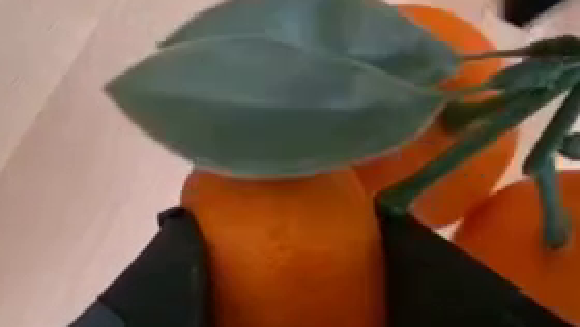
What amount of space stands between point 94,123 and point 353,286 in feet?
0.809

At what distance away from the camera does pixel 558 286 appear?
127 millimetres

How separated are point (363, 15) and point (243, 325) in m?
0.051

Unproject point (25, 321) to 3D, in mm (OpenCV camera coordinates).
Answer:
(-123, 74, 295)

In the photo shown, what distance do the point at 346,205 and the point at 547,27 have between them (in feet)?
1.298

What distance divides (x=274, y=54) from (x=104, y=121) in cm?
23.5

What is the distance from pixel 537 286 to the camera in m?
0.128

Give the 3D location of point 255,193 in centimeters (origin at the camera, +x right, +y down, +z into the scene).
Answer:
(-0.5, 0.4, 9.9)

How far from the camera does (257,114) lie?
0.319ft

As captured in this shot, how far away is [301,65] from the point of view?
0.327 feet

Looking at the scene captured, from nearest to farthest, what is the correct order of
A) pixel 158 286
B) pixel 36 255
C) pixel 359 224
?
pixel 158 286 < pixel 359 224 < pixel 36 255

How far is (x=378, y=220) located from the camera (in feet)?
0.341

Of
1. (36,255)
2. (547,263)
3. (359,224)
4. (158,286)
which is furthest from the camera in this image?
(36,255)

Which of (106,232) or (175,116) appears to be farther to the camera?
(106,232)

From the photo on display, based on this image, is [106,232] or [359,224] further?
[106,232]

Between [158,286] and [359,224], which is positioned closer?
[158,286]

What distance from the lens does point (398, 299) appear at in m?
0.079

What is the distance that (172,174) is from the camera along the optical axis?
333 mm

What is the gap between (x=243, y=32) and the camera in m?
0.103

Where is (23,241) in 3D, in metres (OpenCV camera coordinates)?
(-0.125, 0.036, 0.297)

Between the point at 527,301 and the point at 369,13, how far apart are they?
5.0 centimetres

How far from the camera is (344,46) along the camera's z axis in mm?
104
